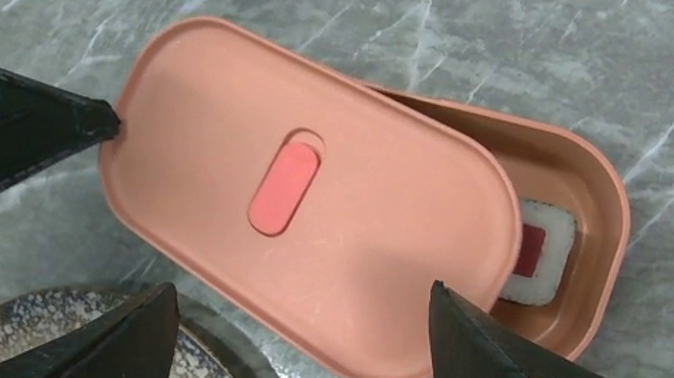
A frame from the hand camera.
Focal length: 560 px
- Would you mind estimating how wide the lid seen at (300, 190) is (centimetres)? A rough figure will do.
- About 10 centimetres.
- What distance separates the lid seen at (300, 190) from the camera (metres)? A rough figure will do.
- Maybe 0.22 metres.
